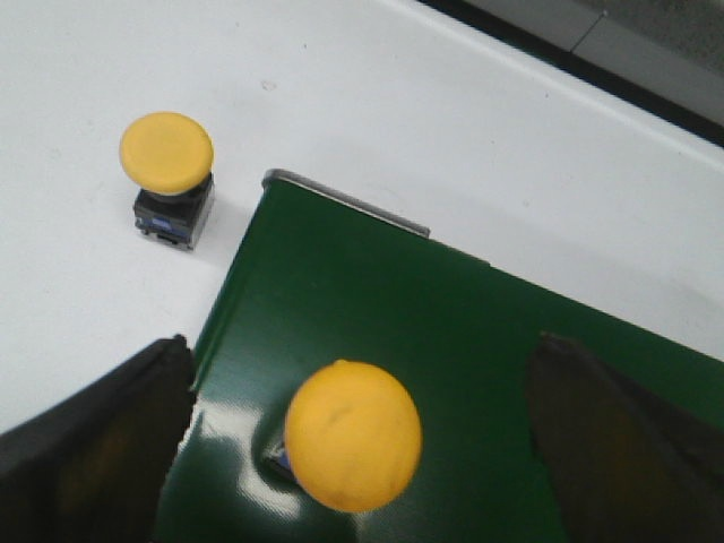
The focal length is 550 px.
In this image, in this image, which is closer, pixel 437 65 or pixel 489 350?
pixel 489 350

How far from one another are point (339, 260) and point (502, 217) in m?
0.150

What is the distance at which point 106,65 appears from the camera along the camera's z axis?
1.086 feet

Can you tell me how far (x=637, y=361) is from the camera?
0.870 ft

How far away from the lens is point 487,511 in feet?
0.744

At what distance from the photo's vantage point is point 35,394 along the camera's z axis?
0.265 m

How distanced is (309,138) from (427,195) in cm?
8.2

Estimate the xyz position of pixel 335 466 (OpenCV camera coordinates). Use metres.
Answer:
(-0.007, 0.059, 0.150)

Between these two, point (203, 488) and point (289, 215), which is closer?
point (203, 488)

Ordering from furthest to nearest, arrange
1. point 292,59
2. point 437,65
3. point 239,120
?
1. point 437,65
2. point 292,59
3. point 239,120

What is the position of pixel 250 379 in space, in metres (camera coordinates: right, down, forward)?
(-0.045, 0.053, 0.223)

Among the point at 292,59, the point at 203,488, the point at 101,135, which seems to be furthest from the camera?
the point at 292,59

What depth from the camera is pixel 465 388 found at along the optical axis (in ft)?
0.796

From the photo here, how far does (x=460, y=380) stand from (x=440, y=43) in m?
0.253

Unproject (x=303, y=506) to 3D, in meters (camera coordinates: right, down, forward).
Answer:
(-0.022, 0.098, 0.211)

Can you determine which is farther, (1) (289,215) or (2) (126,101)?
(2) (126,101)

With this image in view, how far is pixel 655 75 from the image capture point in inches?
15.64

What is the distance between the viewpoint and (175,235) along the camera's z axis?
0.287m

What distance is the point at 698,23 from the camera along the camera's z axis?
34.2 centimetres

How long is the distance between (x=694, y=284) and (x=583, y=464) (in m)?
0.340

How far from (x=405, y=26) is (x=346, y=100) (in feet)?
0.260

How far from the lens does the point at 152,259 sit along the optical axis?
0.978 feet

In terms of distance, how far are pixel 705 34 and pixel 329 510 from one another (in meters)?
0.350
